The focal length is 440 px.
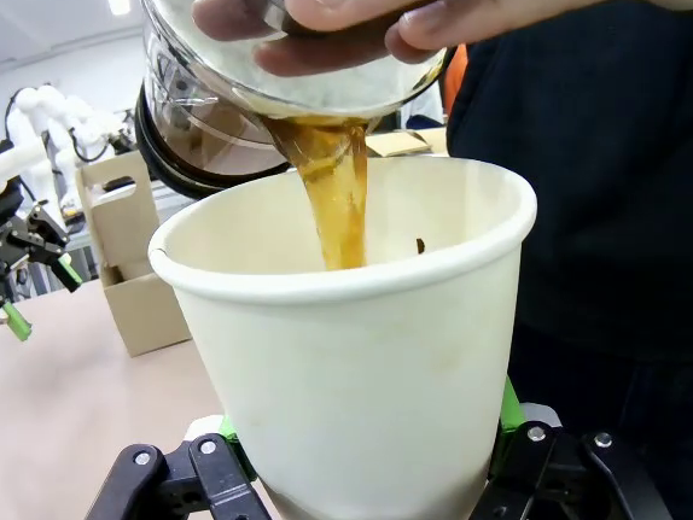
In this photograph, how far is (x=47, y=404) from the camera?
0.382 meters

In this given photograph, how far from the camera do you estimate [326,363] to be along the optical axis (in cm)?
6.7

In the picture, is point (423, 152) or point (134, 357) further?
point (423, 152)

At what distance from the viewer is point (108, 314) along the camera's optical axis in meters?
0.593

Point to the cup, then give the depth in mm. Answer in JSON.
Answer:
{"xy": [357, 361], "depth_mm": 67}

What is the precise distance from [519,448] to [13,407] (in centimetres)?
52.1

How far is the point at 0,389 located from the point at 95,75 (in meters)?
6.278

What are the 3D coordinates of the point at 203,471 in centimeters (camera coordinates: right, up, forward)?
(-3.2, -4.8, 8.8)

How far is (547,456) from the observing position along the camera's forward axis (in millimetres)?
86

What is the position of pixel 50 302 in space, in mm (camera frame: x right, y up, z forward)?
(-536, -76, 668)

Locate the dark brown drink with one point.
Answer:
(337, 193)

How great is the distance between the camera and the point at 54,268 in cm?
40.8

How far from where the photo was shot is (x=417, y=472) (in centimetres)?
8.2

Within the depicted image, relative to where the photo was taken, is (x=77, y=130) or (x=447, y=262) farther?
(x=77, y=130)

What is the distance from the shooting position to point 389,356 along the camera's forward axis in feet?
0.220

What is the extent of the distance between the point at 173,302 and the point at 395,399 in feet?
1.505

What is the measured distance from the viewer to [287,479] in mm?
87

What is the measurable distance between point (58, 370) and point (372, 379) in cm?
53.4

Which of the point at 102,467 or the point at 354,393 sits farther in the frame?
the point at 102,467
